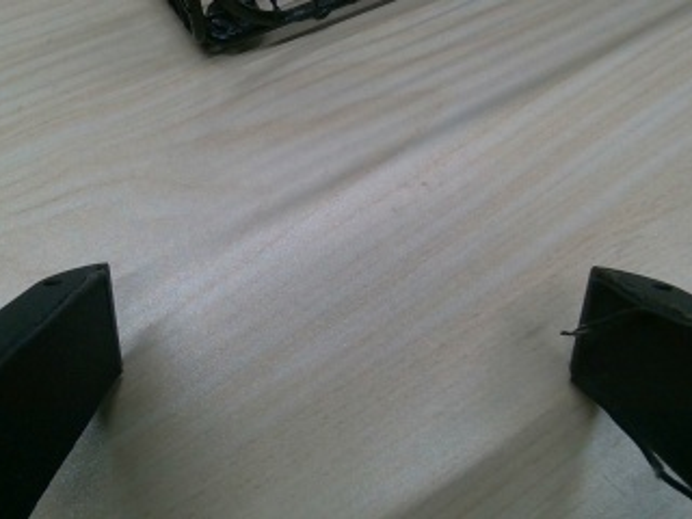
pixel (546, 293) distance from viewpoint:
11.2 centimeters
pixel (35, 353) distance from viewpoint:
6.1 centimeters
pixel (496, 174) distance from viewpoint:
12.5 centimeters
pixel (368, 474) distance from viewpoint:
9.3 centimeters
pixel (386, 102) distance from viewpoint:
13.4 centimeters
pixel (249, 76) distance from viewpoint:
13.5 centimeters
